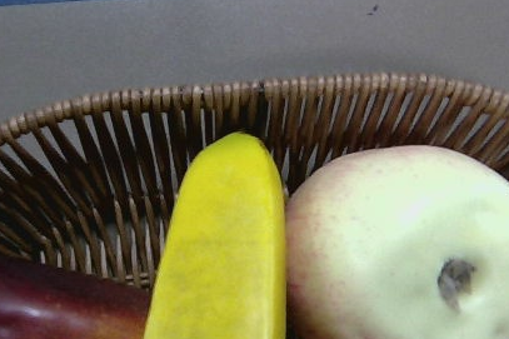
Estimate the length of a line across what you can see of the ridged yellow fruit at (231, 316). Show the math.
Actual size ≈ 3.7 cm
Opposite edges: (149, 312), (284, 319)
Apparent size = √((284 - 149)² + (319 - 312)²) = 135 px
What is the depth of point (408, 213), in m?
0.163
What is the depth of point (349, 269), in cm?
16.3
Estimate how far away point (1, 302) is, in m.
0.179
